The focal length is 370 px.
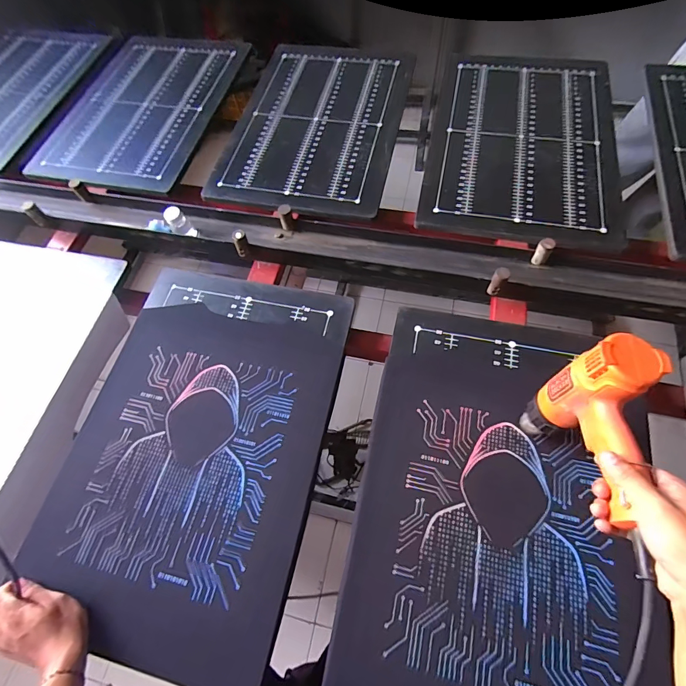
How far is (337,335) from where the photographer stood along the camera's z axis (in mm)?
666

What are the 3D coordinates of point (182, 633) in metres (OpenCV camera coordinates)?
(-0.217, 0.392, 0.504)

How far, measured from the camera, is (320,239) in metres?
0.767

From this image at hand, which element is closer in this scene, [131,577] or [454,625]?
[454,625]

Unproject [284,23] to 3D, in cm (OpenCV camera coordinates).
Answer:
(-29.1, -159.5, 186.1)

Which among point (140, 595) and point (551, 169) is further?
point (551, 169)

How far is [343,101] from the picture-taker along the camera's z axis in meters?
0.980

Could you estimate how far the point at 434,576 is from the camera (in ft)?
1.663

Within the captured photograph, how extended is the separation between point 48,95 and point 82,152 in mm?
360

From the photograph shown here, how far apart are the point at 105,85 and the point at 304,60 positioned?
22.90 inches

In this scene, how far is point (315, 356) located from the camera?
25.51 inches

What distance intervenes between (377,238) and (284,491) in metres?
0.511

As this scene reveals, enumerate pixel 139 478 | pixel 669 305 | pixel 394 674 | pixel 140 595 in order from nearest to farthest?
pixel 394 674 < pixel 140 595 < pixel 139 478 < pixel 669 305

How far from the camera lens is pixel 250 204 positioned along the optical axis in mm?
864

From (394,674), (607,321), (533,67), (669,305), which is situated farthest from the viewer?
(607,321)

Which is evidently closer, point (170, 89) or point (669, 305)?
point (669, 305)

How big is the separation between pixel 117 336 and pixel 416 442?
2.157ft

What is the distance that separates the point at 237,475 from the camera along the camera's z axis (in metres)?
0.581

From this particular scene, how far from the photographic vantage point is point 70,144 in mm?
961

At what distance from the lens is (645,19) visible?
5.628ft

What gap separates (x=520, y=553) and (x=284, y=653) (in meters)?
0.694

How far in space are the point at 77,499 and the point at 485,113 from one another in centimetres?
115.9

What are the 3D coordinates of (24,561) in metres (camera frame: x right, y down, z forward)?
(-0.470, 0.323, 0.551)
